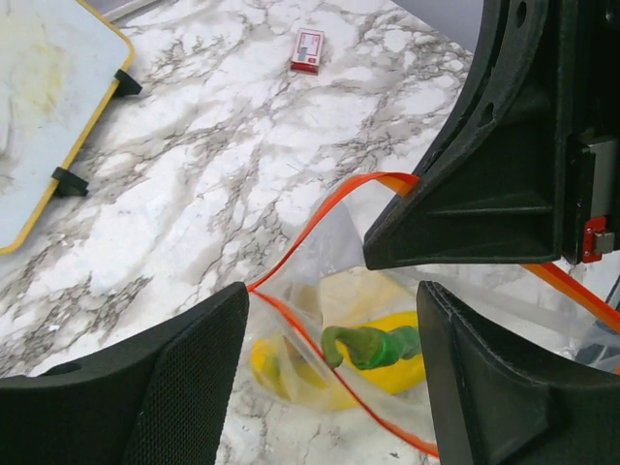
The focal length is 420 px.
- the surface at x=182, y=392 distance from viewpoint: 9 cm
- the surface at x=515, y=361 distance from viewpoint: 7 cm
- the surface at x=115, y=436 distance from viewpoint: 7 cm
- the surface at x=211, y=126 distance from viewpoint: 53 cm
- the surface at x=450, y=312 distance from viewpoint: 11 cm
- the surface at x=538, y=24 distance from viewpoint: 12 cm
